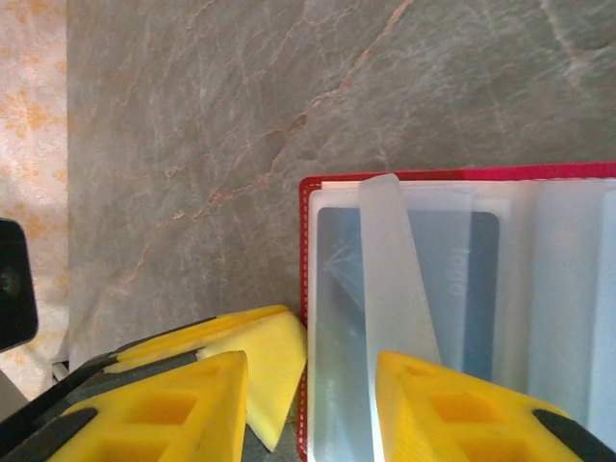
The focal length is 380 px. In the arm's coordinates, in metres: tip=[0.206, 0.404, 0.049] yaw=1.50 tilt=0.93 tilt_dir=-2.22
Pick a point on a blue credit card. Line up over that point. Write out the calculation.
Blue credit card: pixel (462, 280)
Going straight down, the gripper lands at: (365, 352)
Offset right in the picture ≈ 0.027 m
Offset up in the picture ≈ 0.023 m
Picture right, in the arm's axes = (cos(yaw), sin(yaw)) = (cos(1.50), sin(1.50)) = (0.071, 0.997)
Picture up, in the arm's axes = (-sin(yaw), cos(yaw)) = (-0.997, 0.071)
Move = offset right × picture right + offset up × picture up = 0.027 × (0.071, 0.997) + 0.023 × (-0.997, 0.071) = (-0.021, 0.029) m
Target = tip + move = (0.206, 0.404) + (-0.021, 0.029) = (0.185, 0.433) m
Length of the move = √((-0.021)² + 0.029²) = 0.036 m
Lined up to begin with (within 0.02 m)? 0.036 ≥ 0.02, so no
